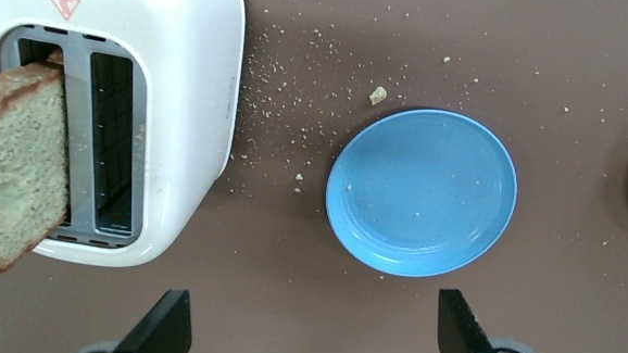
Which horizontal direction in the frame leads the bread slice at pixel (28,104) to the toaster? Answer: right
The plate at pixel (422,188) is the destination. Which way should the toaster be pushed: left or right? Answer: right
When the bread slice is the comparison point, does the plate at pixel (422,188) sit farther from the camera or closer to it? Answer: farther
